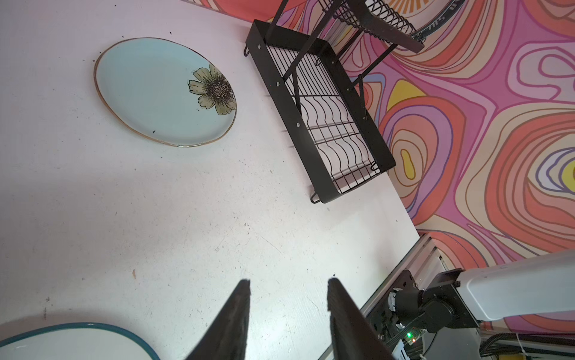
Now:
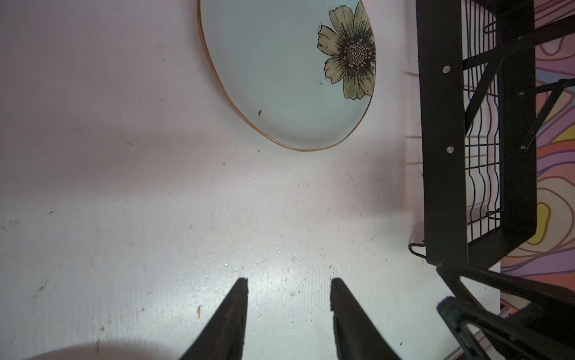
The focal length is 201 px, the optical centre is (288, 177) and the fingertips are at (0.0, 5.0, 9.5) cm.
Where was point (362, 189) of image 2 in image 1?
[256, 168]
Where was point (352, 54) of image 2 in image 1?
[217, 91]
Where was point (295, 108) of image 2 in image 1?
[183, 126]
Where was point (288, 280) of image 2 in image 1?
[210, 239]
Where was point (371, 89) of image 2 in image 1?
[234, 106]
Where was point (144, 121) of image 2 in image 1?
[67, 153]
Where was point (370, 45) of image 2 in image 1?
[226, 83]
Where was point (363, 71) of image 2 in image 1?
[227, 98]
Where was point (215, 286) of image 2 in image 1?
[145, 252]
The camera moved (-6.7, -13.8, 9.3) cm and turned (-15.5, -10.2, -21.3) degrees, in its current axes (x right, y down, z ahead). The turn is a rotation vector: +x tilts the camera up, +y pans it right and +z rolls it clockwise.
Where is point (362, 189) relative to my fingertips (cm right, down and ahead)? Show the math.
Match in image 1: (256, 168)
Lens distortion: small
Corrected for the turn = (256, 168) rotated by (15.5, 10.2, 21.3) degrees = (307, 108)
Parallax in y = 108 - 189 = -81 px
Pixels from centre = 108 - 177 = -69 px
Depth = (focal length * move down - pixels from centre * move ahead) / parallax = (201 * (-13.8) - (-69) * 9.3) / (-81) = (-2773.8 - (-641.7)) / (-81) = -2132.1 / (-81) = 26.3 cm
Right of the camera = (x - centre x) * depth / focal length = (362 - 288) * 26.3 / 201 = 9.7 cm
Down from the camera = (y - centre y) * depth / focal length = (189 - 177) * 26.3 / 201 = 1.6 cm
From the fingertips = (right, down, depth) - fingertips = (9.7, 1.6, 26.3) - (0.0, 5.0, 9.5) = (9.7, -3.4, 16.8) cm
Between the fingers? no
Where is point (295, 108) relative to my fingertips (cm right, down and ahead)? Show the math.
Match in image 1: (183, 126)
Lens distortion: small
Corrected for the turn = (183, 126) rotated by (15.5, 10.2, 21.3) degrees = (251, 37)
Parallax in y = 37 - 108 = -71 px
Pixels from centre = 37 - 177 = -140 px
Depth = (focal length * move down - pixels from centre * move ahead) / parallax = (201 * (-13.8) - (-140) * 9.3) / (-71) = (-2773.8 - (-1302)) / (-71) = -1471.8 / (-71) = 20.7 cm
Right of the camera ≈ 0.7 cm
Down from the camera ≈ -6.6 cm
From the fingertips = (right, down, depth) - fingertips = (0.7, -6.6, 20.7) - (0.0, 5.0, 9.5) = (0.7, -11.6, 11.2) cm
Between the fingers? no
